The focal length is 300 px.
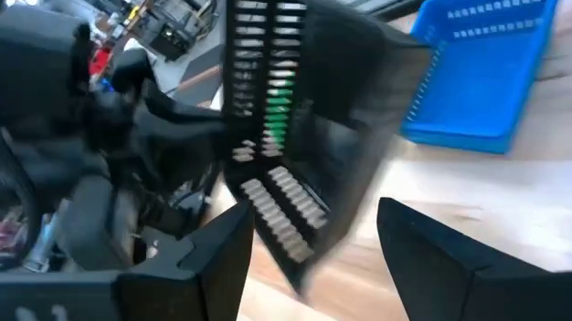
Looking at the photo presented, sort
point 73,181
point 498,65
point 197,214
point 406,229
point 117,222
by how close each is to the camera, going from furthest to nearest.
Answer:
1. point 197,214
2. point 498,65
3. point 73,181
4. point 117,222
5. point 406,229

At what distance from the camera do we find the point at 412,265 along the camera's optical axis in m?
0.08

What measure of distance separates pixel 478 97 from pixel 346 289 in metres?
0.24

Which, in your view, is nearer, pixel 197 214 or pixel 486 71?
pixel 486 71

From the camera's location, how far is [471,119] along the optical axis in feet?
0.94

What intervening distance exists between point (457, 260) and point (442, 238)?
10mm

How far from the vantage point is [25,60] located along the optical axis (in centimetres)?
14.6

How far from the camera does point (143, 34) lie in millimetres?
3979

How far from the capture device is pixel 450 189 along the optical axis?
28.0 centimetres

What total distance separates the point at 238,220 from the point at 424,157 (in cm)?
27.9

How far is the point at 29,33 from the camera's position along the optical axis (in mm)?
144

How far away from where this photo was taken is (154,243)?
55.9 centimetres

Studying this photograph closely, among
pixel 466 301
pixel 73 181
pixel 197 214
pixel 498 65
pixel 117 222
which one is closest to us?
pixel 466 301

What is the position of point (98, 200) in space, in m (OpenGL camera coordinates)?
(-0.089, -0.019, -0.140)

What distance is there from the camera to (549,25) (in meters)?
0.24

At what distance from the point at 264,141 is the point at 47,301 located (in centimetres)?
15.8

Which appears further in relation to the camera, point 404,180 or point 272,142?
point 404,180

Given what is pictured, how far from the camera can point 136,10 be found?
3.91 m

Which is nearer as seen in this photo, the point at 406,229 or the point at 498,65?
the point at 406,229

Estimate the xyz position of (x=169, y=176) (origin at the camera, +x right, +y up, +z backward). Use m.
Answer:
(-0.074, -0.010, -0.189)

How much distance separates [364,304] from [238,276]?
0.807 ft

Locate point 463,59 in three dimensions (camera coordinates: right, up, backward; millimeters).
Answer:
(195, 111, -320)

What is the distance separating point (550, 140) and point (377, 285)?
7.69 inches
